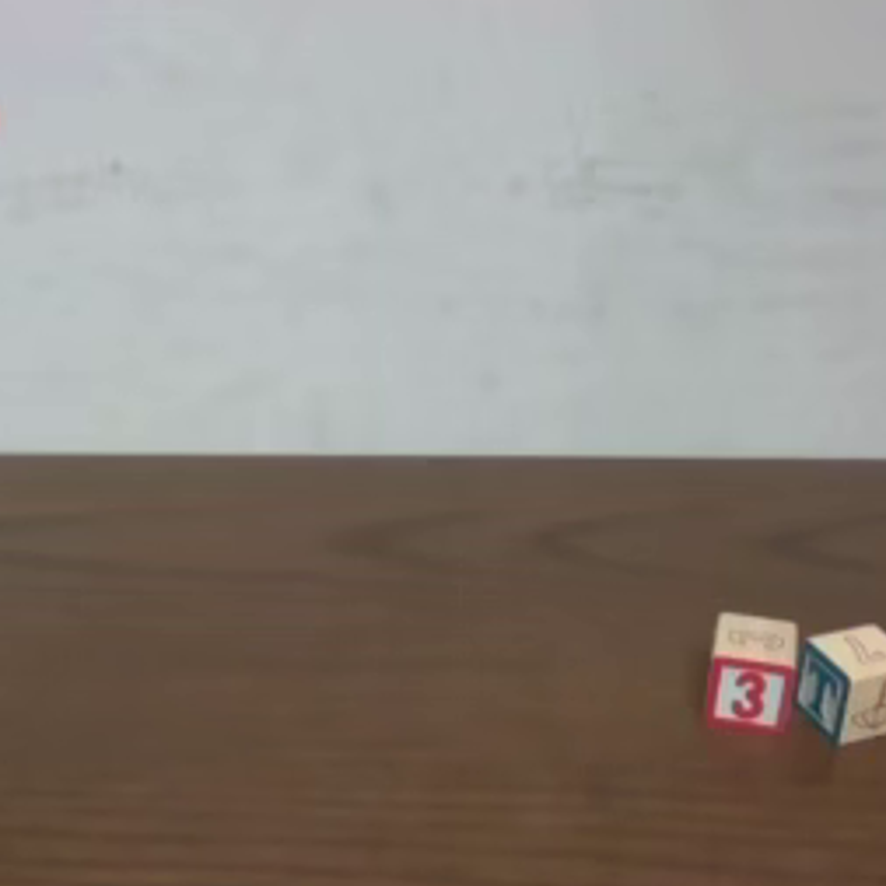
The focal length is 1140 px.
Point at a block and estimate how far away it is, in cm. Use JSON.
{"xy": [863, 667], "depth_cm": 39.6}
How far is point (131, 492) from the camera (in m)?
0.564
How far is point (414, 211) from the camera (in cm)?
53.3
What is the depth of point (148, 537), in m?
0.524
